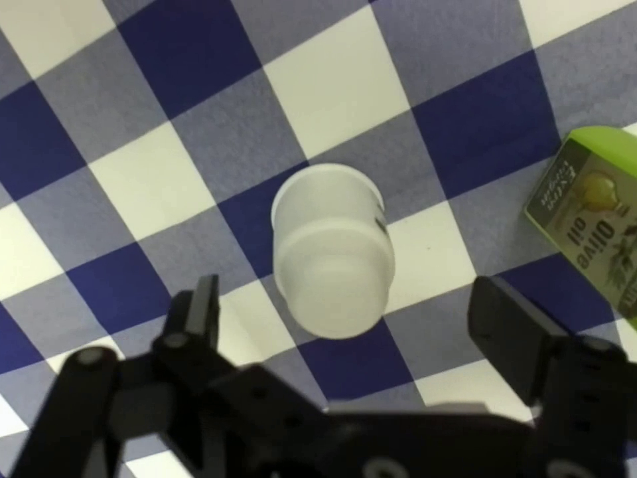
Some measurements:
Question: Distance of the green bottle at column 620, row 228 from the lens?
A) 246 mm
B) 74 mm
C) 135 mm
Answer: C) 135 mm

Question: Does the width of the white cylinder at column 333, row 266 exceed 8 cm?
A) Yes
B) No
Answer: B) No

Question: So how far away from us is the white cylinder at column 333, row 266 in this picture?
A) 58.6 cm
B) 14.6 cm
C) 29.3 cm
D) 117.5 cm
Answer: B) 14.6 cm

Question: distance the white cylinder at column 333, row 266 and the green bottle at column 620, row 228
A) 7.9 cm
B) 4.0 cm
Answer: A) 7.9 cm

